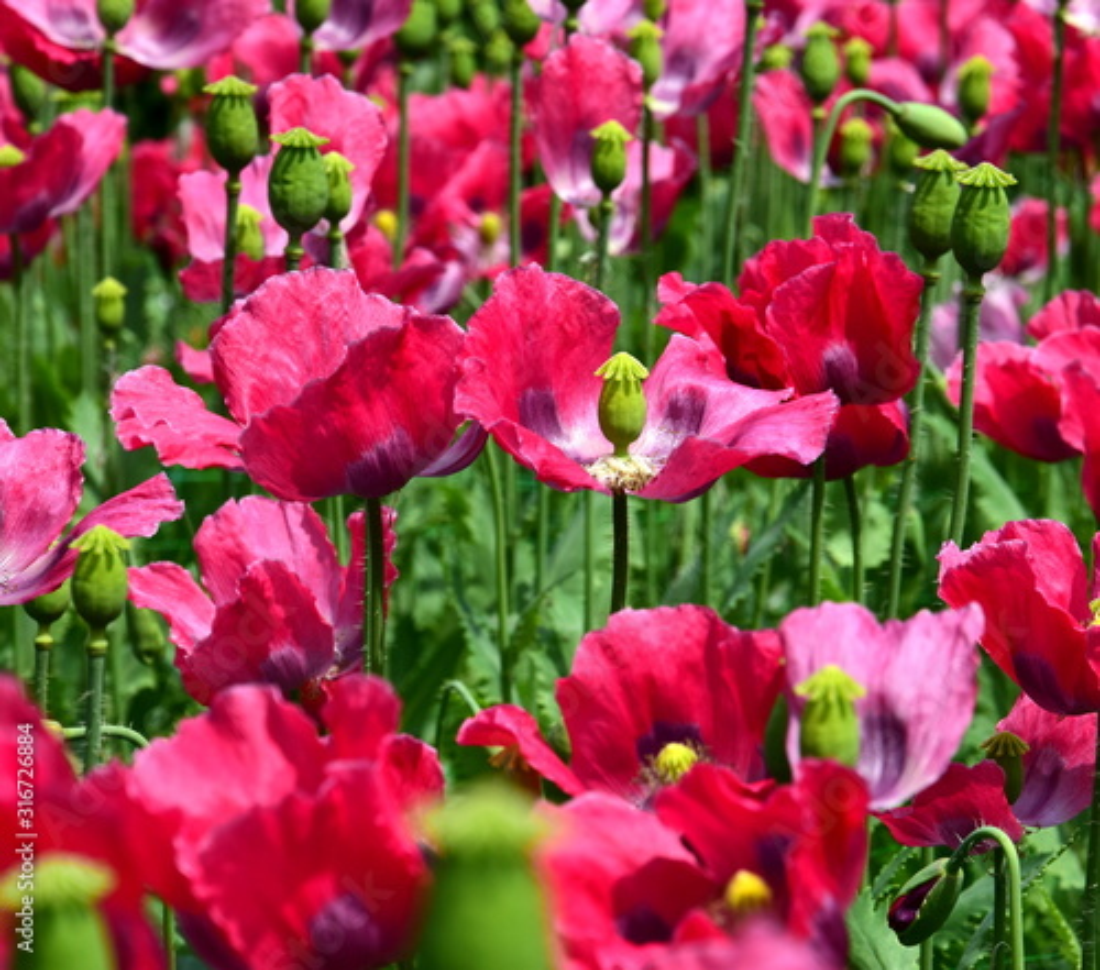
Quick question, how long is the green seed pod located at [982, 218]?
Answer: 1.4 in
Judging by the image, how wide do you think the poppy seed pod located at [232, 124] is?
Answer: 0.7 in
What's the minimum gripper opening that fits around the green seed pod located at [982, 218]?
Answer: 0.7 in
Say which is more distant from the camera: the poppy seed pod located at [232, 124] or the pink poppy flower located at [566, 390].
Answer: The poppy seed pod
